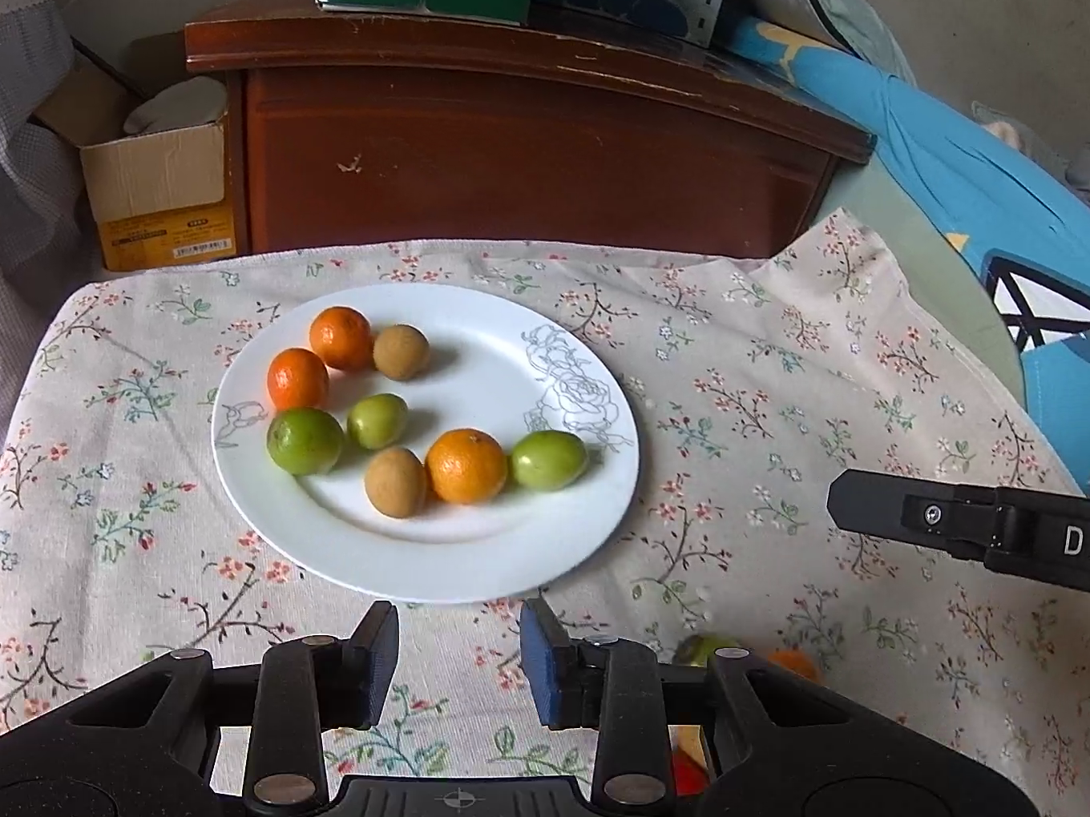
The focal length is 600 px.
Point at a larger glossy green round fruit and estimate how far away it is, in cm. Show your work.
Location: (306, 440)
Endpoints: (266, 441), (343, 441)
Size in the image = 343 - 266 = 77 px
Physical size ≈ 3.3 cm
Distance from the camera = focal length × physical size / size in the image = 600 × 3.3 / 77 = 25.7 cm
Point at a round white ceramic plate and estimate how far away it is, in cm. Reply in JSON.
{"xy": [506, 371], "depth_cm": 32.7}
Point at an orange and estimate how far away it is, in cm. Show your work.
Location: (466, 461)
Endpoints: (425, 466), (506, 466)
Size in the image = 506 - 425 = 81 px
Physical size ≈ 3.4 cm
Distance from the camera = focal length × physical size / size in the image = 600 × 3.4 / 81 = 25.2 cm
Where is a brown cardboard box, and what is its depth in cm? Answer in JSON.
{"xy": [159, 190], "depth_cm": 41.1}
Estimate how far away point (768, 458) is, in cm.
32.2
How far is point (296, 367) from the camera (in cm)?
26.6
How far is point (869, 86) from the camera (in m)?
0.336
